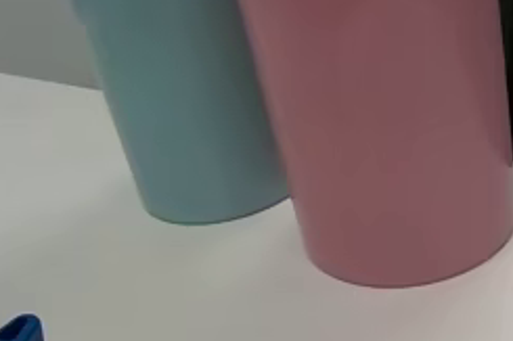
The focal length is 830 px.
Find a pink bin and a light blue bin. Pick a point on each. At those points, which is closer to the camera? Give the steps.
Pink bin: pixel (375, 42), depth: about 43.7 cm
Light blue bin: pixel (164, 24), depth: about 55.1 cm
Compare the depths: 43.7 < 55.1
Answer: pink bin
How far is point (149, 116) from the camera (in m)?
0.587
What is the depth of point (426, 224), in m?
0.490
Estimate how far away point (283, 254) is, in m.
0.565
